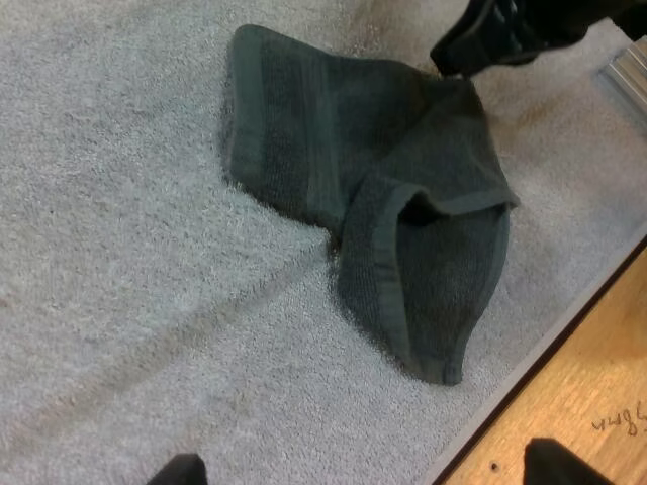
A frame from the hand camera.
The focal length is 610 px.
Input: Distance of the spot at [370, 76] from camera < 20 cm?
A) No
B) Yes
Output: A)
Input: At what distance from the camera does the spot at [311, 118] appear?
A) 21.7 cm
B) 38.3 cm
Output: B)
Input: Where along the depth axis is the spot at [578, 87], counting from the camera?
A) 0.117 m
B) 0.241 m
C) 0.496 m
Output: C)
